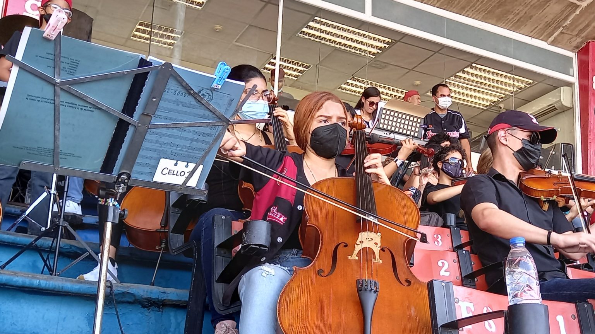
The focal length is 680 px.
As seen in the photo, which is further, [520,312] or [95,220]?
[95,220]

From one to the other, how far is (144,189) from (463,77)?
19.0ft

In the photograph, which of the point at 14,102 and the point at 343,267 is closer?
the point at 14,102

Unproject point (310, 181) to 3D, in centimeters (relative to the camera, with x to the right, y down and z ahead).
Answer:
(5, 6, 276)

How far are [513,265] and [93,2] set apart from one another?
19.1 feet

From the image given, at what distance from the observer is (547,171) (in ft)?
11.4

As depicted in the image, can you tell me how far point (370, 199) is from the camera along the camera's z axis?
2.41 metres

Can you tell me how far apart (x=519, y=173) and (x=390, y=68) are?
5.32 meters

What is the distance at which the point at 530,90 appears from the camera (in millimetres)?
8599

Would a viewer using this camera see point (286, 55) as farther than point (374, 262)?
Yes

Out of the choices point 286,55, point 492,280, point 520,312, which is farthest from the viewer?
point 286,55

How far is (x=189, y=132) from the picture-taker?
1.96 metres

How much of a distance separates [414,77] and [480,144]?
53.2 inches

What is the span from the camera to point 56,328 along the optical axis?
2593mm

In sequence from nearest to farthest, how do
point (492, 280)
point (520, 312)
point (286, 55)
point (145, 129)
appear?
point (520, 312), point (145, 129), point (492, 280), point (286, 55)

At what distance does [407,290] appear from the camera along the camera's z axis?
6.92 ft

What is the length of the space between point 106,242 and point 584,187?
2680 mm

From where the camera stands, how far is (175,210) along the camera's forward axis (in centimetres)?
345

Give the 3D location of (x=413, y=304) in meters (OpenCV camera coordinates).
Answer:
(0.36, 0.42, 2.07)

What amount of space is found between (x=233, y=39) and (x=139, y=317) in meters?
5.14

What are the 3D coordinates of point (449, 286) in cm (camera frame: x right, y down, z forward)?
(43, 34, 188)

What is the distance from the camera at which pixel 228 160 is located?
2557 mm

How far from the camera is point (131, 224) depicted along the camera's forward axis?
3.63m
